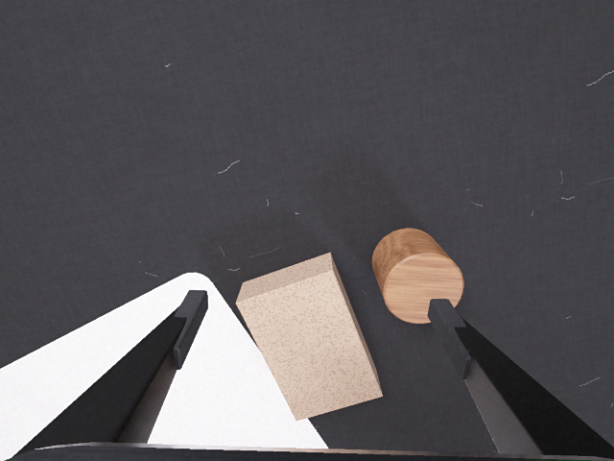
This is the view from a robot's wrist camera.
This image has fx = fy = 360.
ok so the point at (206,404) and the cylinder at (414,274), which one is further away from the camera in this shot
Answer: point at (206,404)
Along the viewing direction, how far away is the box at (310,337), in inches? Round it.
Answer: 9
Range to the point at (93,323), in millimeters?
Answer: 255
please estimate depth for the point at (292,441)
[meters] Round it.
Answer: 0.29
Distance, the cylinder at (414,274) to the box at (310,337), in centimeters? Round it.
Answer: 8
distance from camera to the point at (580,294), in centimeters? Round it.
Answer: 25
